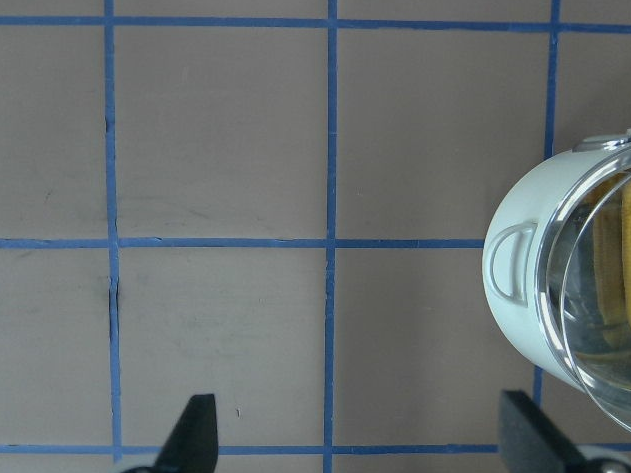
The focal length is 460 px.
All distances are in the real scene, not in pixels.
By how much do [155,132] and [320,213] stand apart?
199mm

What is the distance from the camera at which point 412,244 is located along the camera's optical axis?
1.687 ft

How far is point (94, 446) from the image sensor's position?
1.733ft

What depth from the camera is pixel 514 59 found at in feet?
1.64

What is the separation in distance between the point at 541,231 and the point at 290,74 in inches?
11.73

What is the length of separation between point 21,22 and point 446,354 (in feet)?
1.93

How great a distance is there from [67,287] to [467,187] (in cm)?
45.6

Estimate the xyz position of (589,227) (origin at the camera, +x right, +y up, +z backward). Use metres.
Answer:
(0.287, 0.009, -0.481)

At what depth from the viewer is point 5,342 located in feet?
1.70

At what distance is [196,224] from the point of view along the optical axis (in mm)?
510

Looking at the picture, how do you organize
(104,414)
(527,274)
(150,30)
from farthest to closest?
(104,414) > (150,30) > (527,274)

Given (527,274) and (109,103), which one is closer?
(527,274)

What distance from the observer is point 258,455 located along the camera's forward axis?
20.89 inches

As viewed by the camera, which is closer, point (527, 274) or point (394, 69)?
point (527, 274)

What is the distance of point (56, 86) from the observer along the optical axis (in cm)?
49.7

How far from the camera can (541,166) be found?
469 millimetres

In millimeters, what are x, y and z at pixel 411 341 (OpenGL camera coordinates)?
(108, -119, -522)

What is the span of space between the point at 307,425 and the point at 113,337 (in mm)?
240

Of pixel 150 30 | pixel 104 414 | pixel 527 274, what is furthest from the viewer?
pixel 104 414

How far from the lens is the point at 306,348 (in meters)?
0.52

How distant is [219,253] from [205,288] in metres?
0.04

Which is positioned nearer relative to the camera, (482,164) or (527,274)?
(527,274)

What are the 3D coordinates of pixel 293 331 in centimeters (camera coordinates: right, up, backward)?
(-2.5, -10.7, -52.0)
